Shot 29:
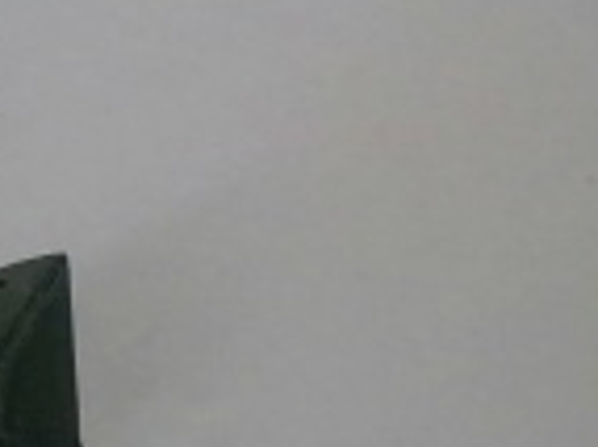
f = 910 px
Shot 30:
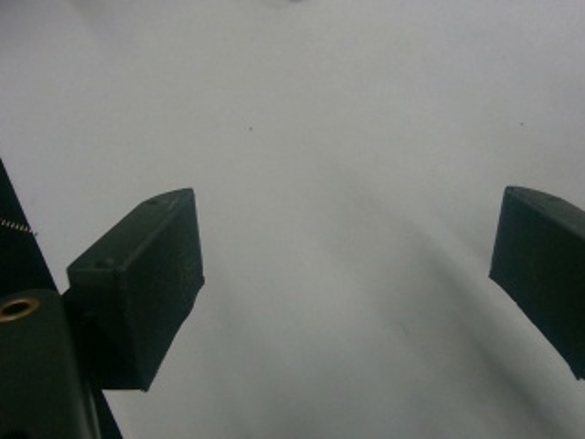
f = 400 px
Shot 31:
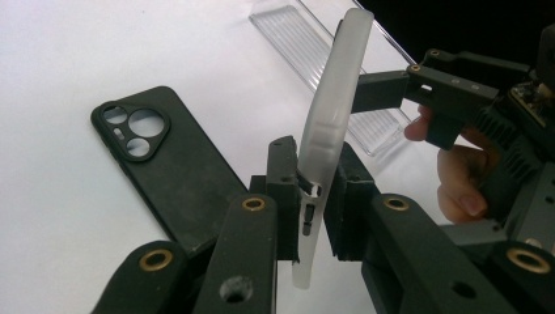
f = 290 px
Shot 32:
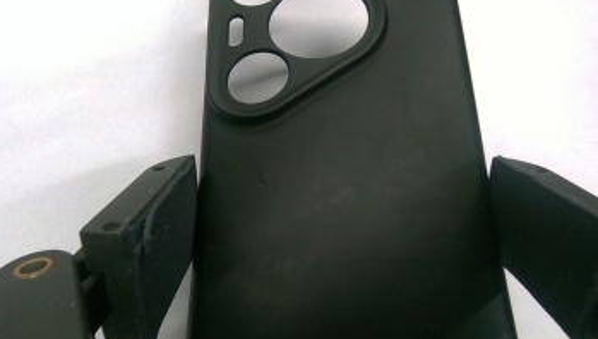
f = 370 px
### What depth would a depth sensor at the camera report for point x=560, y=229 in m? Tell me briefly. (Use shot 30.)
Its depth is about 0.075 m.

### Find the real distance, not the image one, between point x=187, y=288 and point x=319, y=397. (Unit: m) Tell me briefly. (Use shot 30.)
0.064 m or so.

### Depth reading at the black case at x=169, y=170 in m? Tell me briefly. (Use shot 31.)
The depth is 0.239 m.

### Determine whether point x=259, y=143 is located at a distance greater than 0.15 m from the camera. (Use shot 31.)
Yes.

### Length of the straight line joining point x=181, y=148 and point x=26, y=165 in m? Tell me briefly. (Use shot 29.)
I'd say 0.036 m.

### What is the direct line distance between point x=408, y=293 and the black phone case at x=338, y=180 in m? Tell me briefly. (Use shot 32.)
roughly 0.031 m

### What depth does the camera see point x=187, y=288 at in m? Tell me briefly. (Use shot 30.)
Somewhere near 0.097 m.

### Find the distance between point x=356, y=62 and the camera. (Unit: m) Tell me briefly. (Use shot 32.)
That's 0.100 m.

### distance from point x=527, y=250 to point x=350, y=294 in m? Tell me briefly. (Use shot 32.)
Somewhere around 0.039 m.

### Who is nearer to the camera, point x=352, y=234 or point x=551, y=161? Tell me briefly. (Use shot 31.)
Point x=352, y=234 is closest.

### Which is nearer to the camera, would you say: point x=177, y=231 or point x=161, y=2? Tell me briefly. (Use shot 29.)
Point x=177, y=231 is nearer.

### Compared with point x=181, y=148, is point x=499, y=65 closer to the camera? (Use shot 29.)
No.

